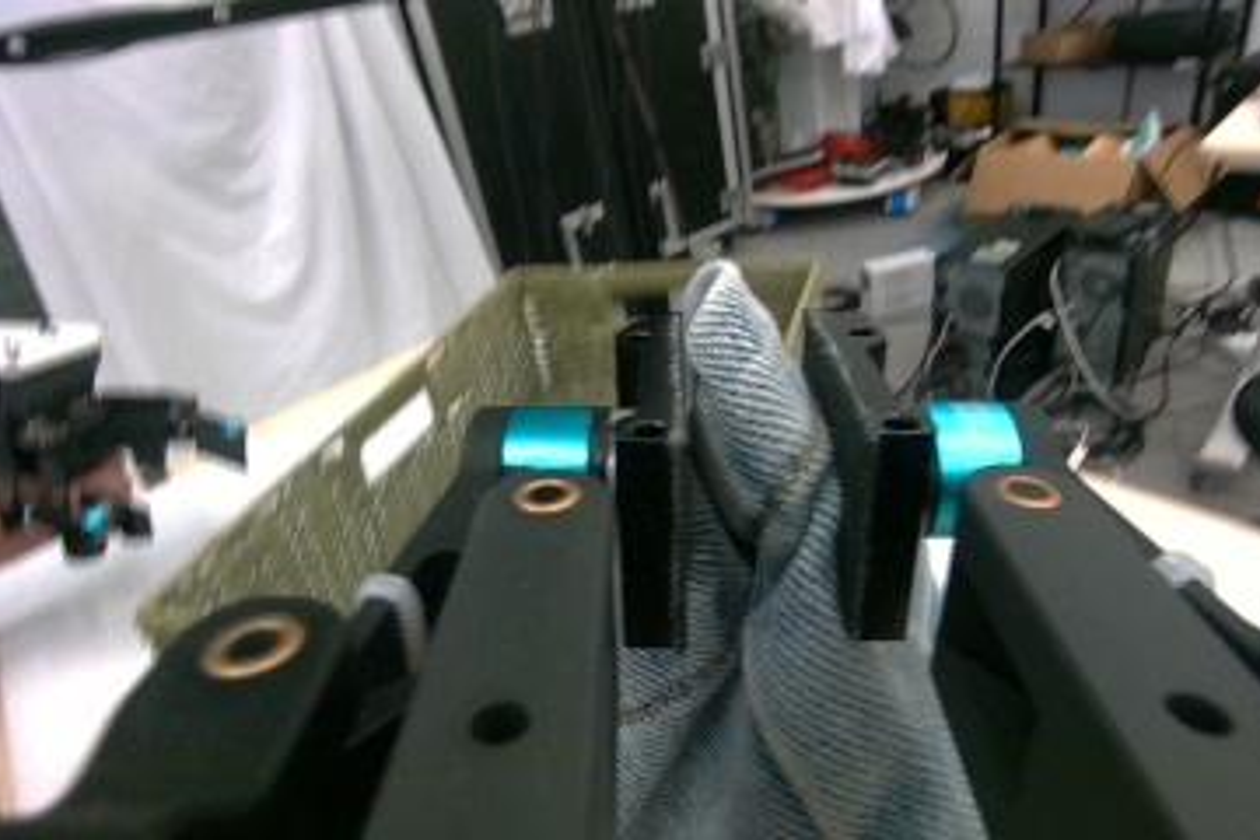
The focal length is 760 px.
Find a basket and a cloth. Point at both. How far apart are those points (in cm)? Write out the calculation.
Basket: at (526, 355), depth ≈ 65.4 cm
Cloth: at (236, 208), depth ≈ 180.9 cm
Gap in the image plane ≈ 103.6 cm
Depth gap = 180.9 - 65.4 = 115.5 cm
Total distance = √(gap in the image plane² + depth gap²) = √(103.6² + 115.5²) = 155.2 cm
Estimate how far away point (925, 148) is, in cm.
303.3
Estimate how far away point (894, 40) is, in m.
2.910
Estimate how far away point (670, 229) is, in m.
2.693
